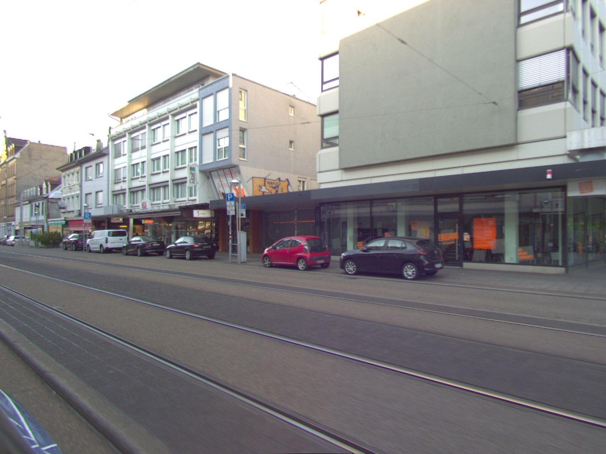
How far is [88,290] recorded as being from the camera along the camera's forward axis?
970cm

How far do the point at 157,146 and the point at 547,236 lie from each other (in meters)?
34.1

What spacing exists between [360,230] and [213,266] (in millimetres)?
8944

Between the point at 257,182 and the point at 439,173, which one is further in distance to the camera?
the point at 257,182

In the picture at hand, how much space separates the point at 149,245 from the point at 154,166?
37.8 feet

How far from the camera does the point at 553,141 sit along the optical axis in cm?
1351

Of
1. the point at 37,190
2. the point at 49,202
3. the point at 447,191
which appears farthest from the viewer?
the point at 37,190

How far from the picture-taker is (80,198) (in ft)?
162

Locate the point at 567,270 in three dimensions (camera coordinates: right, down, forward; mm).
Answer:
(9508, 1531, 13214)

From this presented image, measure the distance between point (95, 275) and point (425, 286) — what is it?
11050 mm

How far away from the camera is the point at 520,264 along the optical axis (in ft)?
46.9

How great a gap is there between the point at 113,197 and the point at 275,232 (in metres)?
24.6

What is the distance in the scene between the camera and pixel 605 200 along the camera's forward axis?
17.9 m

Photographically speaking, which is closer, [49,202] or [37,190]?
[49,202]

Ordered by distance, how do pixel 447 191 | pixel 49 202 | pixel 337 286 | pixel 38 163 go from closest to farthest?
pixel 337 286 < pixel 447 191 < pixel 49 202 < pixel 38 163

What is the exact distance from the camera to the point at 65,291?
380 inches

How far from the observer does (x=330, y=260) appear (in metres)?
16.9

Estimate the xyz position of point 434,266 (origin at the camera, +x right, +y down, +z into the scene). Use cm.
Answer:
(445, 130, 1254)

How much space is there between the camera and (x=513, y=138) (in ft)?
46.5

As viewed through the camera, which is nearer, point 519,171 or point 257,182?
point 519,171

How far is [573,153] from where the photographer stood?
40.3 feet

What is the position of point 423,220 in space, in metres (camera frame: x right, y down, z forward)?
(5.62, -0.29, 17.33)

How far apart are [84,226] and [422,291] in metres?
43.4
